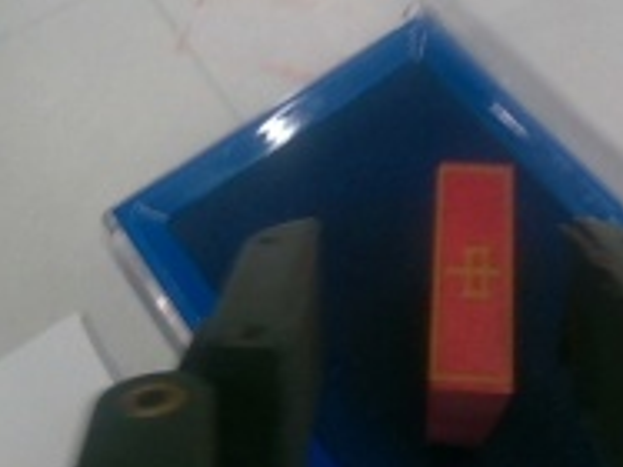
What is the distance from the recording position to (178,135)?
0.588ft

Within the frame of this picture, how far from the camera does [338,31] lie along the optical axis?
18.7cm

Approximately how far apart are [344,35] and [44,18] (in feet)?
0.267

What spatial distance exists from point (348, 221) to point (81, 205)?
6.7 centimetres

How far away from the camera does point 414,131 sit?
0.152m

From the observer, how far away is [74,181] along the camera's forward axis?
0.582ft

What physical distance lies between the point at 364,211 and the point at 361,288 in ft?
0.054

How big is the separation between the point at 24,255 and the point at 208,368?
111 millimetres

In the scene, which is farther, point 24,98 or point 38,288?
point 24,98

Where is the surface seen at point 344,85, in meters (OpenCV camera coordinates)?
(0.008, -0.033, 0.159)

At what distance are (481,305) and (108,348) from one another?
0.315 ft

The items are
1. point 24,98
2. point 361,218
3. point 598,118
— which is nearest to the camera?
point 361,218

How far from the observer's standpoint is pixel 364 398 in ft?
0.426

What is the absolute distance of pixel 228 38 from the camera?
0.190 m

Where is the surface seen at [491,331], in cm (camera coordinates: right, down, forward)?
(2.2, 1.2, 8.6)

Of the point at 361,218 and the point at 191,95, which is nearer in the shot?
the point at 361,218

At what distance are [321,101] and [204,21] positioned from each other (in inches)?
2.12

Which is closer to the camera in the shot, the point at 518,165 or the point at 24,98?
the point at 518,165

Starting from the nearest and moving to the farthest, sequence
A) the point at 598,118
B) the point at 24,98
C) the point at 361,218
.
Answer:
the point at 361,218
the point at 598,118
the point at 24,98

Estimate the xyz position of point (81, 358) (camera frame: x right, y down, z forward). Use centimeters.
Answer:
(-4.8, 2.6, 15.7)

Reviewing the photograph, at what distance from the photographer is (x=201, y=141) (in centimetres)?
17.8

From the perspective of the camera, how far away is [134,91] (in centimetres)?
18.6

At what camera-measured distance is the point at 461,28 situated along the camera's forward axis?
0.182 meters
